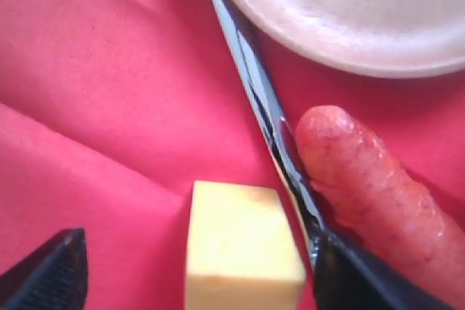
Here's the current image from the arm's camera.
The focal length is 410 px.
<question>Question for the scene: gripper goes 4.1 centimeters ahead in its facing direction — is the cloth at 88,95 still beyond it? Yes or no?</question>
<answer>Yes</answer>
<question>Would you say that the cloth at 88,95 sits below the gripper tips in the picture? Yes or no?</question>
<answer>No</answer>
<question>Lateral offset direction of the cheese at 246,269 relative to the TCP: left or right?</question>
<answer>Right</answer>
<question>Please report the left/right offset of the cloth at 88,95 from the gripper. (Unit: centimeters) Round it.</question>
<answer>Left: 4 centimeters</answer>
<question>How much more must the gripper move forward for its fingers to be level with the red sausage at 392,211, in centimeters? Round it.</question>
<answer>About 2 centimeters</answer>
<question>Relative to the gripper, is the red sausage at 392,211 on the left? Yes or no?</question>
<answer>No</answer>
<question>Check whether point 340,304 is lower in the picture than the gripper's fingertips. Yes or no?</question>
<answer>Yes</answer>
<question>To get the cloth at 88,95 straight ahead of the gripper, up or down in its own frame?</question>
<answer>Up</answer>
